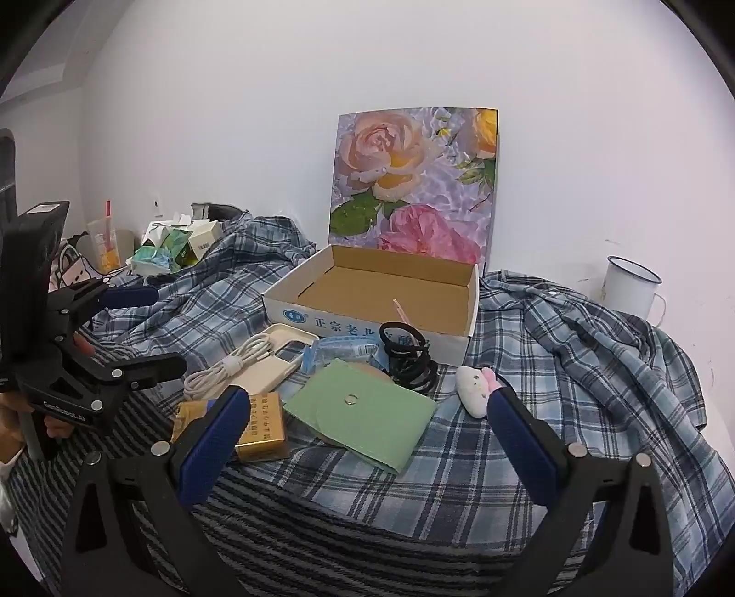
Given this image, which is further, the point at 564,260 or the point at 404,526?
the point at 564,260

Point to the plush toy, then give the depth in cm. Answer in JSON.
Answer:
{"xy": [478, 388], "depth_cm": 20.3}

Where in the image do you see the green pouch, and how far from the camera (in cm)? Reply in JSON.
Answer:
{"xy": [368, 413], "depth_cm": 18.9}

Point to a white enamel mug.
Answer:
(630, 287)

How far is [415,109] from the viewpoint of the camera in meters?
0.387

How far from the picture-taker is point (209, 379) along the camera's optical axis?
0.231 m

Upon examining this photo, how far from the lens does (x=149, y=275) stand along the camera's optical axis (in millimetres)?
413

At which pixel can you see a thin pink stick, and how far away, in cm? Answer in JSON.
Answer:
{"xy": [398, 309], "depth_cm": 35.8}

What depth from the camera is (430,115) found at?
379 millimetres

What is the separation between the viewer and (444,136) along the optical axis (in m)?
0.380

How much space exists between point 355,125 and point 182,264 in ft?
1.417

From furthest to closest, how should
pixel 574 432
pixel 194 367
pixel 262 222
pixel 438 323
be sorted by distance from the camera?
pixel 262 222 → pixel 438 323 → pixel 194 367 → pixel 574 432

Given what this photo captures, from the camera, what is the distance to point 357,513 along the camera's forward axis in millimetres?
139

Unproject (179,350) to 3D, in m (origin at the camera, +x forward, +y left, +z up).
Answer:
(0.289, 0.230, -0.053)

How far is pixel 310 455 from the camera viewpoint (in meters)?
0.175

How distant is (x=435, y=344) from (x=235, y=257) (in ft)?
1.326

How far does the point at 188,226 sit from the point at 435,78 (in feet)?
2.010

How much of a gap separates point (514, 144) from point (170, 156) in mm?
1031

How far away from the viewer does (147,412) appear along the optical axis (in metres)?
0.171

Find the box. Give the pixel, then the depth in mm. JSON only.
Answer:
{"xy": [340, 324], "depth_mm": 290}

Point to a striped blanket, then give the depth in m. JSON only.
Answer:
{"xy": [322, 528], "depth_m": 0.123}

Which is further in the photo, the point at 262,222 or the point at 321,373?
the point at 262,222

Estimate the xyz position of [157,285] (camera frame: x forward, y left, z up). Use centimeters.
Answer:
(40.1, 37.2, 3.9)
